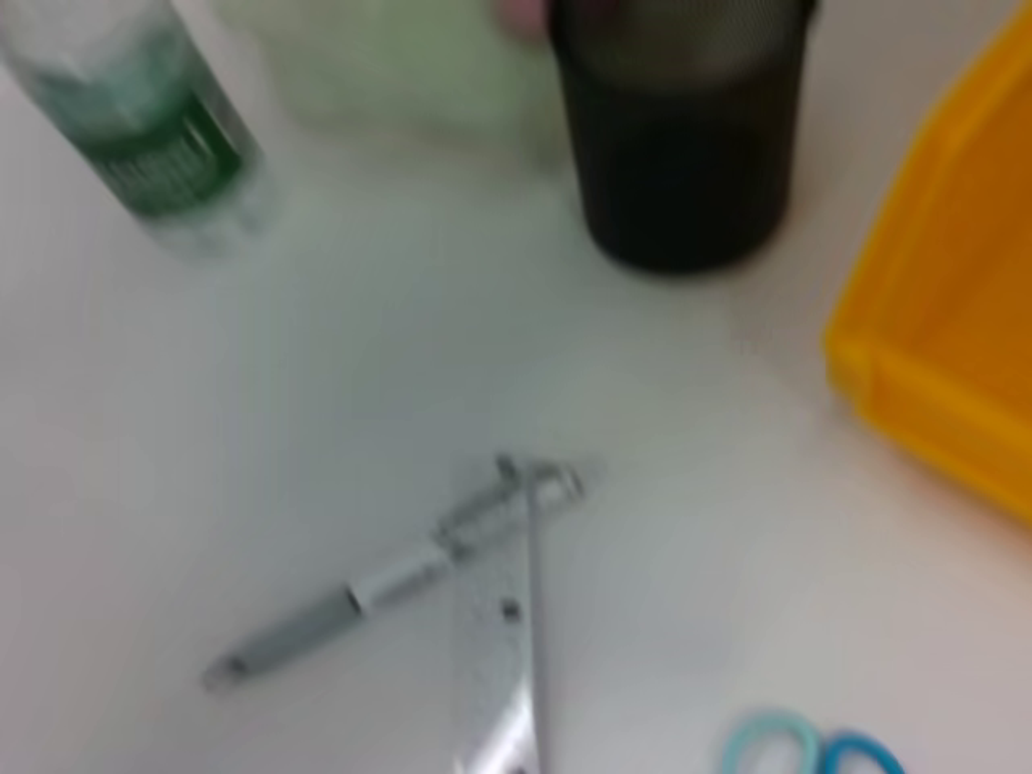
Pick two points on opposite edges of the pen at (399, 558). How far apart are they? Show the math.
Actual size ≈ 13.6 cm
Endpoints: (206, 669), (563, 465)
Size in pixels = sqrt((563 - 206)^2 + (669 - 465)^2) = 411 px
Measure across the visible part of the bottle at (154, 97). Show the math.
Actual size ≈ 5.6 cm
Endpoints: (77, 149), (206, 63)
Size in pixels = sqrt((206 - 77)^2 + (149 - 63)^2) = 155 px
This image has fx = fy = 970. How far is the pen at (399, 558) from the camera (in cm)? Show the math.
Distance = focal length * actual size / size in pixels = 970 * 13.6 / 411 = 32.1 cm
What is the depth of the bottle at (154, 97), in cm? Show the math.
Distance = focal length * actual size / size in pixels = 970 * 5.6 / 155 = 35.0 cm
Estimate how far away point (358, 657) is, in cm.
31.8
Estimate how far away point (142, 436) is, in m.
0.37
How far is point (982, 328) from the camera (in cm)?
33.4
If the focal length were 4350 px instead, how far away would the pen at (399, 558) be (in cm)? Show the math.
Distance = focal length * actual size / size in pixels = 4350 * 13.6 / 411 = 143.9 cm
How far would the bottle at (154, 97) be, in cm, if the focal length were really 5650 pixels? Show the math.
Distance = focal length * actual size / size in pixels = 5650 * 5.6 / 155 = 204.1 cm
